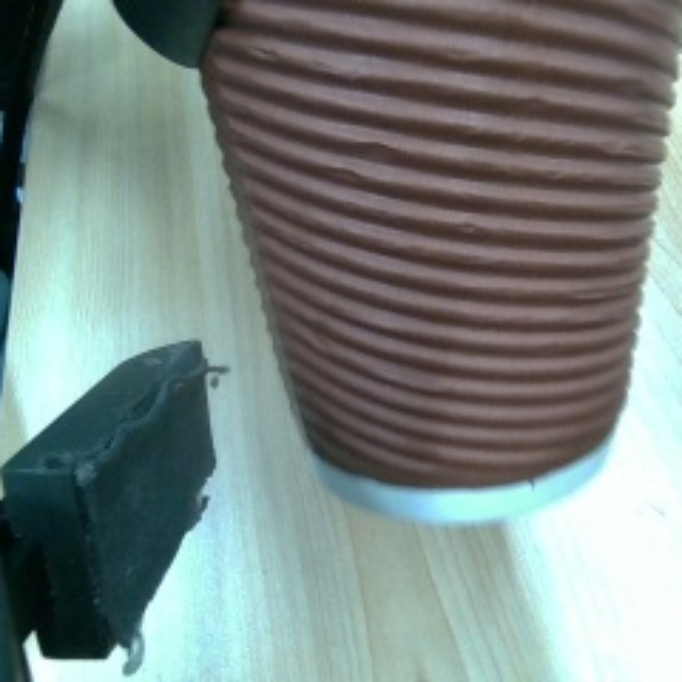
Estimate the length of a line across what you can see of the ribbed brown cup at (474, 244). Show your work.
Physical span ≈ 6.0 cm
Endpoints: (251, 244), (646, 244)
Apparent span = 646 − 251 = 395 px
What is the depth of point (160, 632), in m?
0.178
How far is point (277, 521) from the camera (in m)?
0.192
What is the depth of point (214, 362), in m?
0.224
